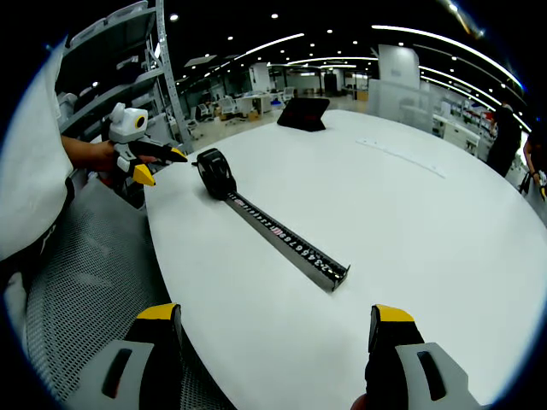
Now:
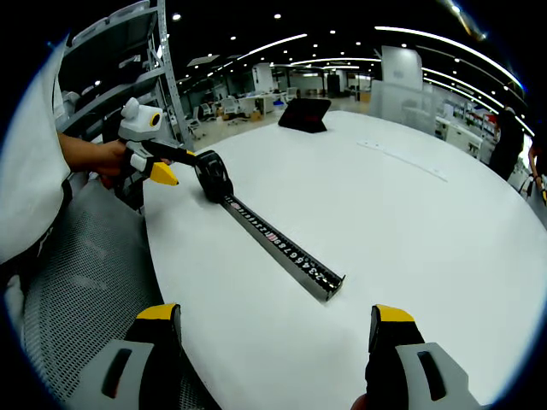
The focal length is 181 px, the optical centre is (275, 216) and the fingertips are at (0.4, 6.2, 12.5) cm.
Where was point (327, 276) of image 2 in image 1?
[332, 267]
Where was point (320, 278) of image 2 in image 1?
[326, 269]
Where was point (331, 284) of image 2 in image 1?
[336, 274]
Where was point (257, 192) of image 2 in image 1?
[260, 189]
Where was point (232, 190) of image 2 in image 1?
[235, 186]
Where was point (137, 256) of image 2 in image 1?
[141, 253]
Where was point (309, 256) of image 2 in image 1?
[314, 249]
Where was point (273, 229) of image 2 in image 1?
[278, 223]
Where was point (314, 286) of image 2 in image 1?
[320, 277]
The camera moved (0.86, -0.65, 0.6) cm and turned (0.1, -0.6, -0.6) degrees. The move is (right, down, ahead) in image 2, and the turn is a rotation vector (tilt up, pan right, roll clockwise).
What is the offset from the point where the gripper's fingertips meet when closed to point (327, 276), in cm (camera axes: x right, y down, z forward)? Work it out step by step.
In image 1: (332, 267)
Lens distortion: small
Corrected for the turn = (332, 267) rotated by (-0.1, 0.6, 0.6) degrees = (334, 268)
Parallax in y = 268 - 276 = -8 px, too small to triangulate
Depth: about 16.9 cm
Right of the camera: about 5.2 cm
Down from the camera: about 6.0 cm
Offset = (right, down, depth) - fingertips = (5.2, 6.0, 16.9) - (0.4, 6.2, 12.5) = (4.8, -0.2, 4.4) cm
Is that point where the fingertips would close? no
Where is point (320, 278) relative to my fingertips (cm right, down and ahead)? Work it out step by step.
In image 1: (326, 269)
Lens distortion: small
Corrected for the turn = (326, 269) rotated by (-0.1, 0.6, 0.6) degrees = (328, 270)
Parallax in x = 328 - 320 = 8 px, too small to triangulate
Depth: about 16.9 cm
Right of the camera: about 4.5 cm
Down from the camera: about 6.2 cm
Offset = (right, down, depth) - fingertips = (4.5, 6.2, 16.9) - (0.4, 6.2, 12.5) = (4.1, 0.0, 4.4) cm
Is that point where the fingertips would close? no
